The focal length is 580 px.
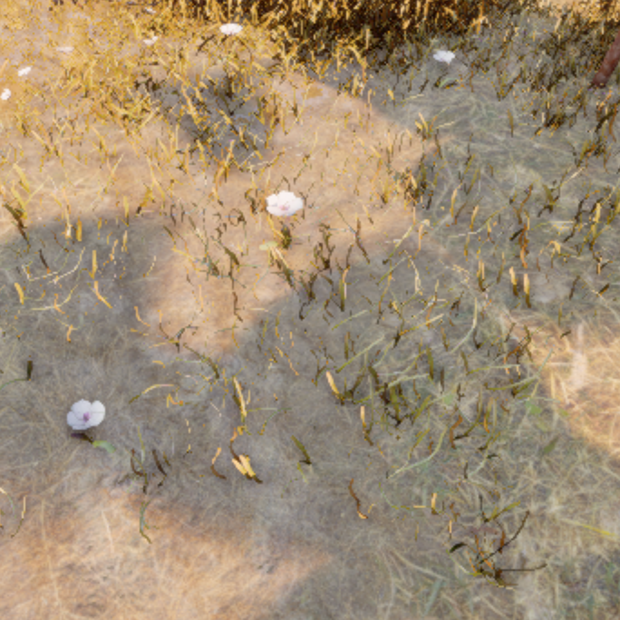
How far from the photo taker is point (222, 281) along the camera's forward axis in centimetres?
511

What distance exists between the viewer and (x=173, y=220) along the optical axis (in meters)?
5.00

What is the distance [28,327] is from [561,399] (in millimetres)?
4090

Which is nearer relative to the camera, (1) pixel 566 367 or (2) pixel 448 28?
(1) pixel 566 367

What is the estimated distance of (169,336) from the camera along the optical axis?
472 cm

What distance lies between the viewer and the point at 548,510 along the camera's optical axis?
12.7 ft

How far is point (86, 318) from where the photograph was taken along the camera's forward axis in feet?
15.4

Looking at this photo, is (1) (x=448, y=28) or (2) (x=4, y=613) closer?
(2) (x=4, y=613)

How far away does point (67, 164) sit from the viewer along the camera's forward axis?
18.4 feet

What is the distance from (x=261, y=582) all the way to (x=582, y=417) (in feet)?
8.22

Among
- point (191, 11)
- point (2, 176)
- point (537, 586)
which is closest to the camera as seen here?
point (537, 586)

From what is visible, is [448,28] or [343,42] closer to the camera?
[343,42]

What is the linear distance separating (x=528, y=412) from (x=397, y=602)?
5.38ft

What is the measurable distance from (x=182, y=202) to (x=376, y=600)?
3.80 m

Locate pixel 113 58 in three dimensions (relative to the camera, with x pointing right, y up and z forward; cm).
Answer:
(-250, 320, 708)

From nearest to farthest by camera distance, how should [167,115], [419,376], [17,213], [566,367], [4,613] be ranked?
1. [4,613]
2. [419,376]
3. [566,367]
4. [17,213]
5. [167,115]

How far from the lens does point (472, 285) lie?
198 inches

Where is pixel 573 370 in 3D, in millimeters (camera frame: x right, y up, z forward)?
(2007, -444, 4520)

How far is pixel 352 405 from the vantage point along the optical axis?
4347 millimetres

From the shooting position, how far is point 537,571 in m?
3.64

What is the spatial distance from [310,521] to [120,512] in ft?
3.99

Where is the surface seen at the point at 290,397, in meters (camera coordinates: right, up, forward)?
(-0.15, -0.64, 4.39)

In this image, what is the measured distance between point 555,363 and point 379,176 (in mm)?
2520
